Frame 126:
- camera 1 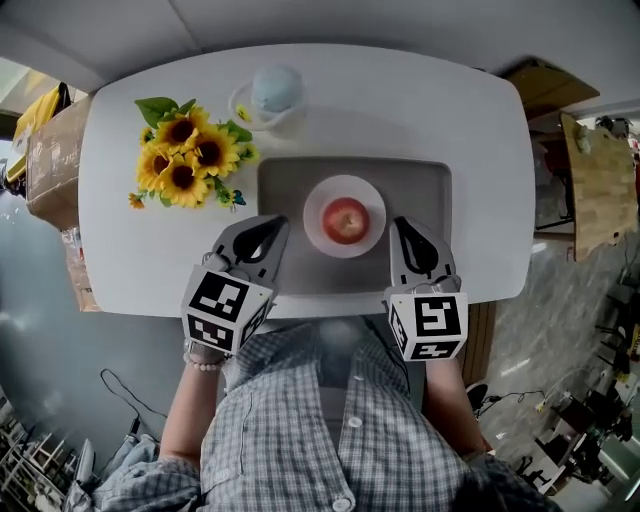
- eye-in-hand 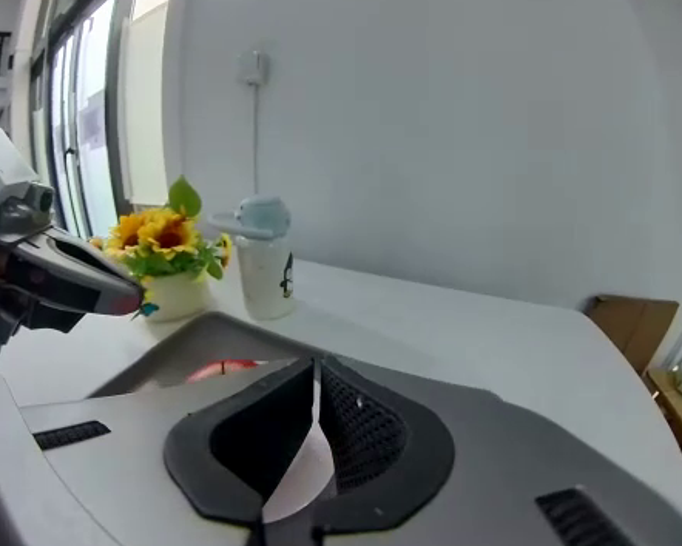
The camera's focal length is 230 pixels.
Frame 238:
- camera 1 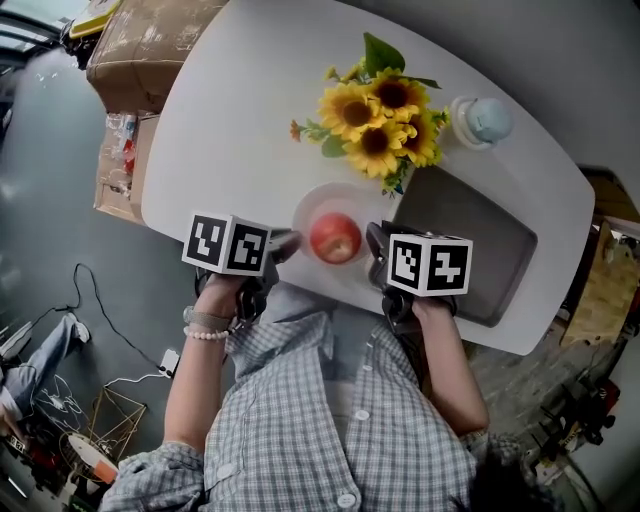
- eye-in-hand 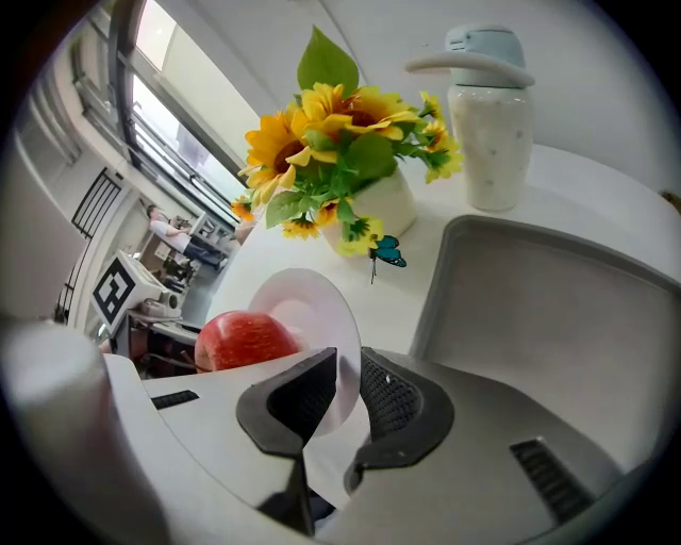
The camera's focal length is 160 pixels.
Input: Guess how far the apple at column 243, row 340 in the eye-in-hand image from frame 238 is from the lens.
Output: 104 millimeters.
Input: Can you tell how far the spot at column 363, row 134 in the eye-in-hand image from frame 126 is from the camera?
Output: 503 millimeters.
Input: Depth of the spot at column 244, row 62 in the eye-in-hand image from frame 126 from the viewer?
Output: 455 millimeters.
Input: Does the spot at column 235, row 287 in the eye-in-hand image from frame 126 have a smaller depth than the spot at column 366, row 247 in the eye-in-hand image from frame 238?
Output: No.
